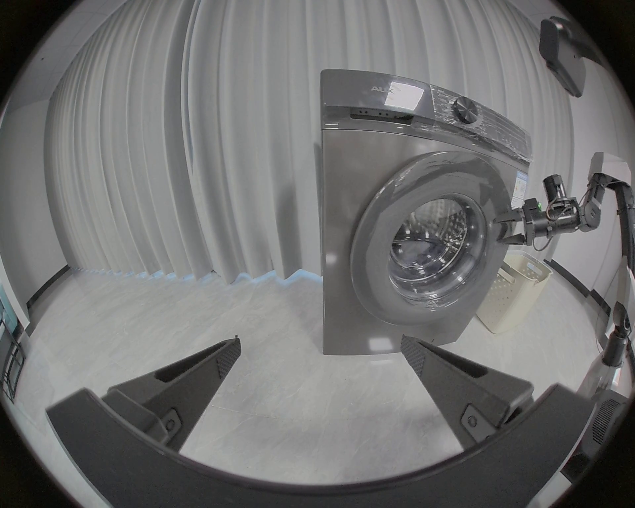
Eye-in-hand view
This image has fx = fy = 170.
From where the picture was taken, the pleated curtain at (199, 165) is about 687 mm away.
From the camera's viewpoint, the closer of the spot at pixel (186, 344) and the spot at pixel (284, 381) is the spot at pixel (284, 381).
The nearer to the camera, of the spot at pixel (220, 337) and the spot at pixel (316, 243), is the spot at pixel (220, 337).
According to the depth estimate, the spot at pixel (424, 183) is 294 mm from the camera.
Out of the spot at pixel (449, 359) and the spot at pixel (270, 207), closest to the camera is the spot at pixel (449, 359).
